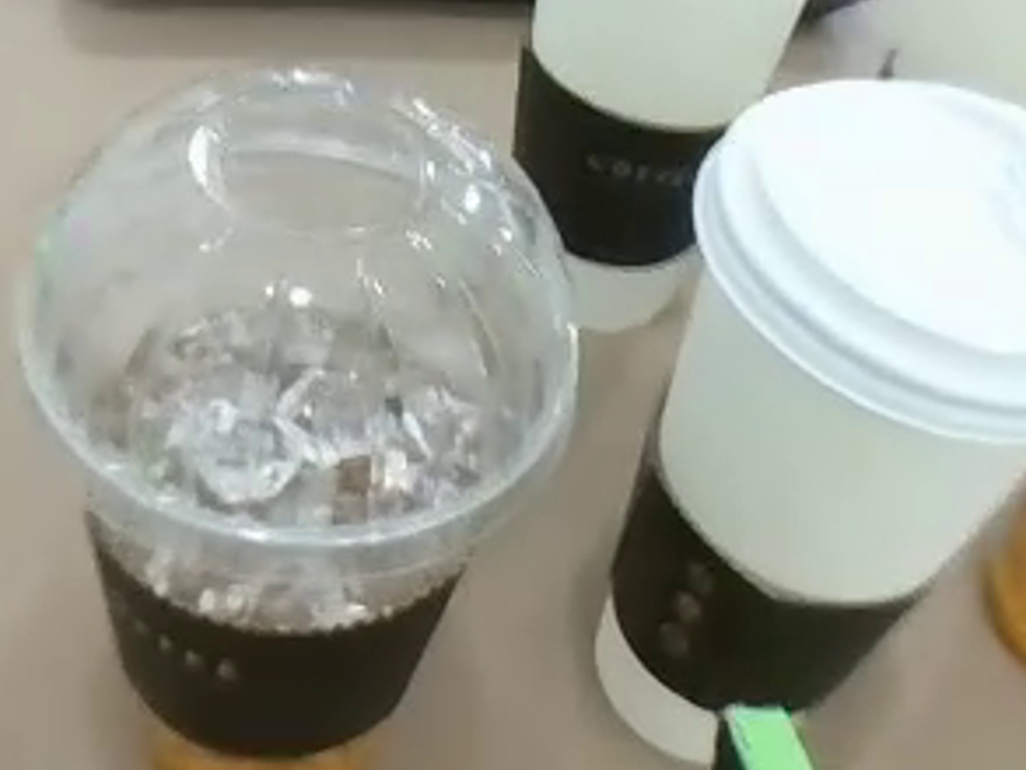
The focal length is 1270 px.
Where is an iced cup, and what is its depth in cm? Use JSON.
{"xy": [299, 344], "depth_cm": 17.8}
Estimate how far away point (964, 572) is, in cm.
37.6
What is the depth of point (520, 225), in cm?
19.9
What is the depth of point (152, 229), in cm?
17.8
